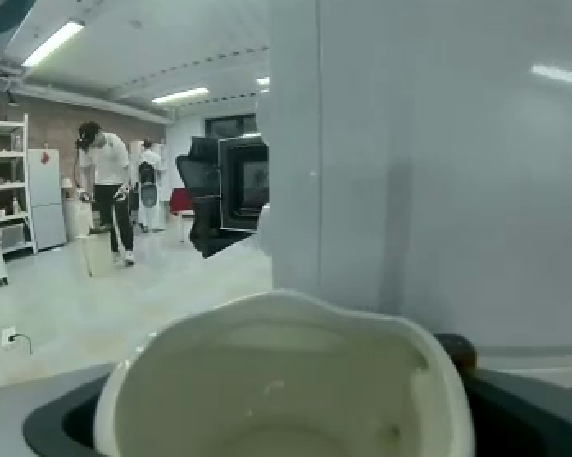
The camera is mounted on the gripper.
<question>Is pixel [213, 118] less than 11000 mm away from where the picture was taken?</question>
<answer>Yep</answer>
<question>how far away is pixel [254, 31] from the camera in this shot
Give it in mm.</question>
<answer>Approximately 2838 mm</answer>
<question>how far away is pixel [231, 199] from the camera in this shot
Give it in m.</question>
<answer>Approximately 0.642 m</answer>
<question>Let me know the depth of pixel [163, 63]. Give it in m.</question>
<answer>Approximately 3.424 m</answer>
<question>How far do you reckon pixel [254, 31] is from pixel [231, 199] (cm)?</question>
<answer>Approximately 336.1 cm</answer>
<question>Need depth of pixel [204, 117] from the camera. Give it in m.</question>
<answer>Approximately 5.229 m</answer>
